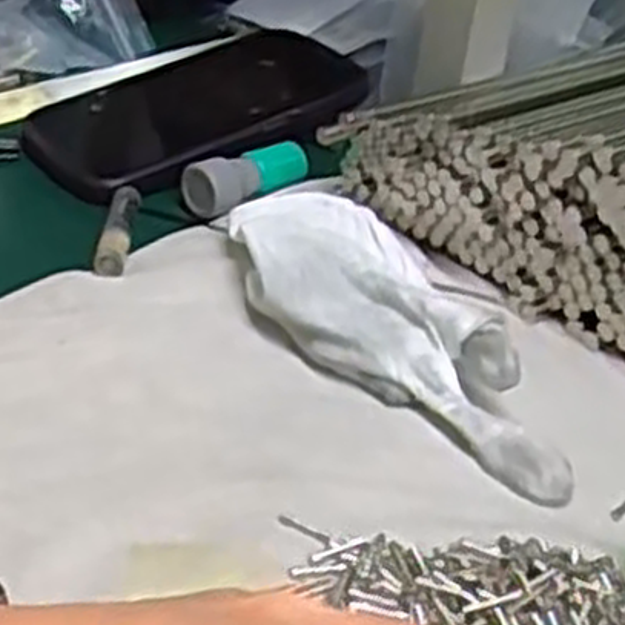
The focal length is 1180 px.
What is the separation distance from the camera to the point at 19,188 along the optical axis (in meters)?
0.549

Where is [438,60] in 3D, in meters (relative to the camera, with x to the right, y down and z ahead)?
(0.058, -0.118, 0.551)

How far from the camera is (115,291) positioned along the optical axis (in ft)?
1.515

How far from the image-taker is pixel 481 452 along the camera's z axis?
413 millimetres

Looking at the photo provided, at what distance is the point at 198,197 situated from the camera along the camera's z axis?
0.517 m

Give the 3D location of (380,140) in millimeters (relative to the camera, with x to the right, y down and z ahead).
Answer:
(28, -74, 506)

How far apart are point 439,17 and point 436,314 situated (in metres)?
0.175

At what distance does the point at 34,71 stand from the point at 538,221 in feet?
0.908

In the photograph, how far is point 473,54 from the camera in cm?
54.2

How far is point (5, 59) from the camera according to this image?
594 millimetres

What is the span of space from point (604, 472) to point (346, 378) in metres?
0.092

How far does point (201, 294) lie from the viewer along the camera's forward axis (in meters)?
0.472

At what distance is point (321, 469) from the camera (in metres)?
0.401

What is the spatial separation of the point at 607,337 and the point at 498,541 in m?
0.122

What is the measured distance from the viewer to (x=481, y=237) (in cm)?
49.2

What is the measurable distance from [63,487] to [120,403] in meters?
0.044

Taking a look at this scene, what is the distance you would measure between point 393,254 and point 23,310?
15.5cm

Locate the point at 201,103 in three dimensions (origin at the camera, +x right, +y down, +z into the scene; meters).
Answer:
(-0.067, -0.126, 0.701)
